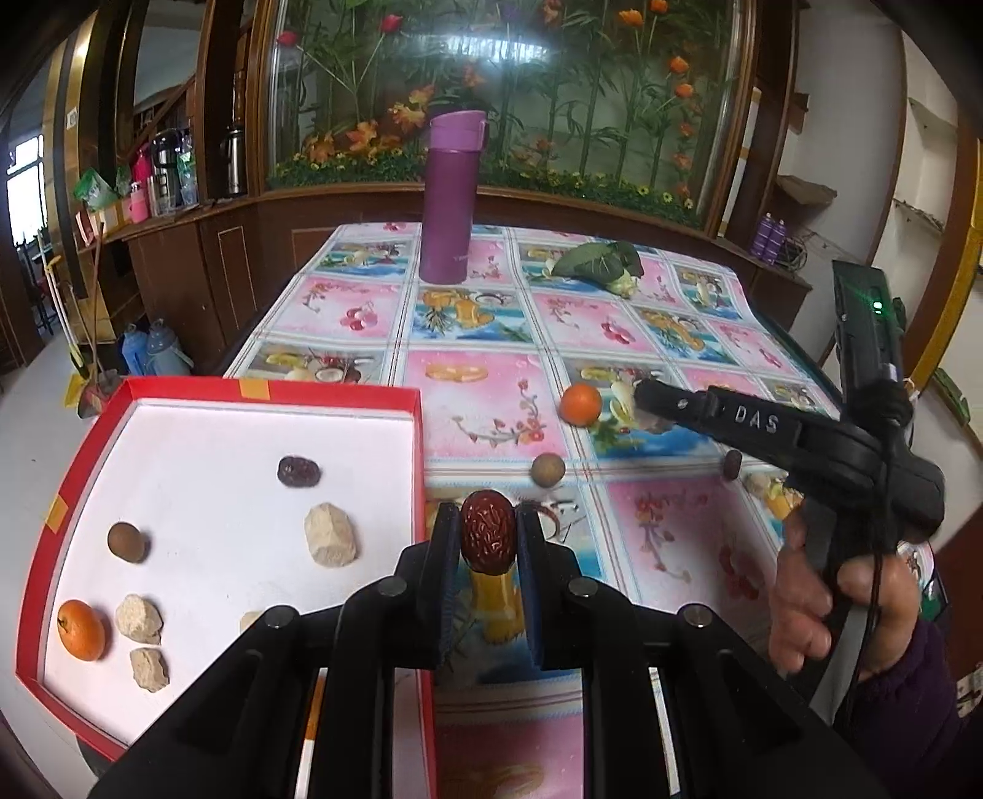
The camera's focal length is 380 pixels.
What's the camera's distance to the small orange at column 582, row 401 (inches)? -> I'd estimate 11.1in.
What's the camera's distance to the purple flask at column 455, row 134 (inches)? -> I'd estimate 13.1in.
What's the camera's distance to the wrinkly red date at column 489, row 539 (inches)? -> I'd estimate 4.4in.
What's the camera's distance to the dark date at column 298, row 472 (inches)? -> I'd estimate 8.1in.
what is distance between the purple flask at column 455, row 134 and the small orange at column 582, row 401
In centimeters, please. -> Around 32.0cm, point to point.
